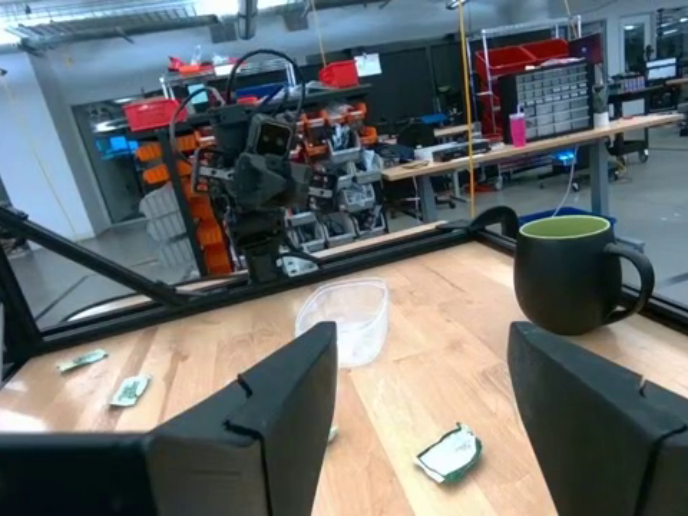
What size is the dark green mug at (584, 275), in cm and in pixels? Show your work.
True size ≈ 12.1 cm
Endpoints: (584, 215), (584, 331)
Size in pixels = 331 − 215 = 116 px
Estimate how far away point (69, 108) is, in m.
4.83
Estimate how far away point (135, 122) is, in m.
2.41
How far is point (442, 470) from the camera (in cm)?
31.9
